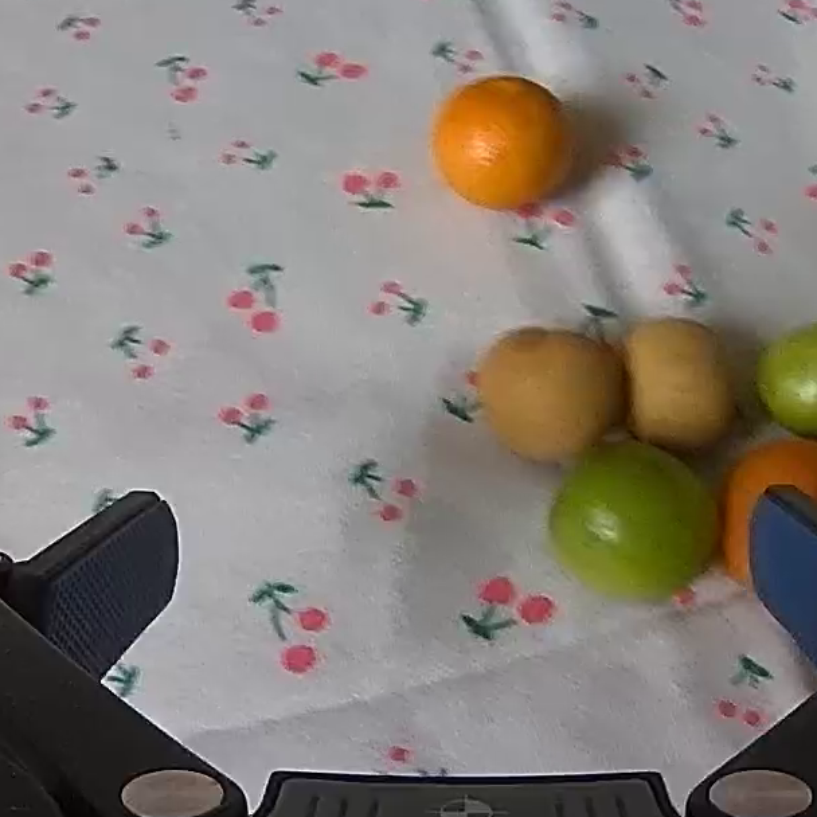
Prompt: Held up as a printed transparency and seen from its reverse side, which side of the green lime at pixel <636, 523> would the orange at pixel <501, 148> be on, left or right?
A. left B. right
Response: B. right

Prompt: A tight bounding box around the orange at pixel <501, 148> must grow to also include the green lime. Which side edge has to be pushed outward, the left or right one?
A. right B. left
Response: A. right

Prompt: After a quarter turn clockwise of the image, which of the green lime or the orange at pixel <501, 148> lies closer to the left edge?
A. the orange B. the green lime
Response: B. the green lime

